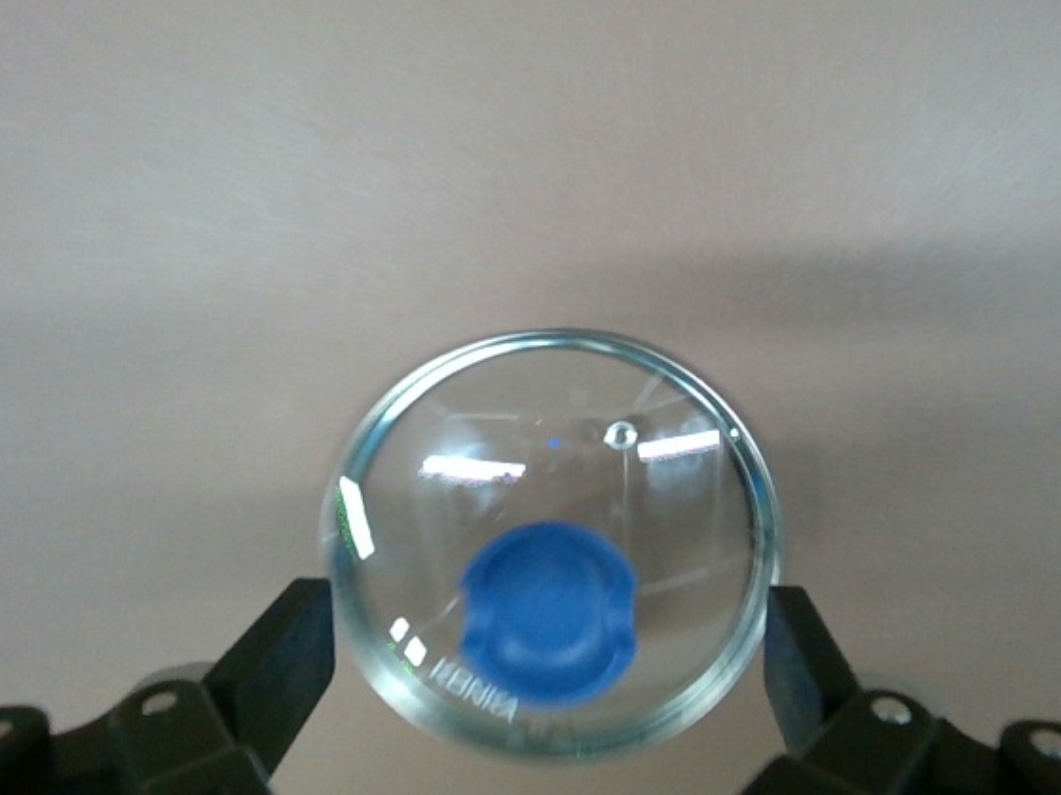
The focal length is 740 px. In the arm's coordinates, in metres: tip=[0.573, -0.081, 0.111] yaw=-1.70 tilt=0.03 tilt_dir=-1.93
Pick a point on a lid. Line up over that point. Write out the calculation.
Lid: pixel (549, 524)
Where the gripper would land: (556, 528)
Error right in the picture ≈ -0.003 m
Error up in the picture ≈ 0.000 m
Picture right, in the arm's axes = (cos(yaw), sin(yaw)) = (cos(-1.70), sin(-1.70)) = (-0.129, -0.992)
Picture up, in the arm's axes = (-sin(yaw), cos(yaw)) = (0.992, -0.129)
Move = error right × picture right + error up × picture up = -0.003 × (-0.129, -0.992) + 0.000 × (0.992, -0.129) = (0.000, 0.003) m
New position = tip + move = (0.573, -0.081) + (0.000, 0.003) = (0.573, -0.078) m
Length of the move = √(0.000² + 0.003²) = 0.003 m
Lined up already (within 0.02 m)? 0.003 < 0.02, so yes
